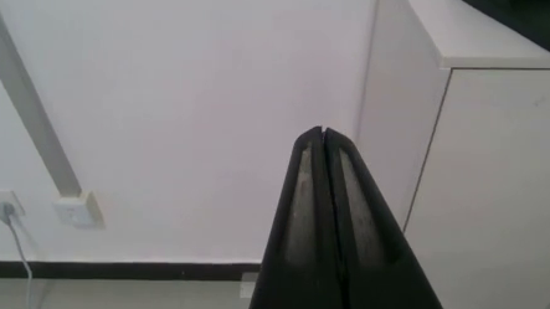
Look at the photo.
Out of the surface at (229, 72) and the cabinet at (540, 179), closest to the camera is the cabinet at (540, 179).
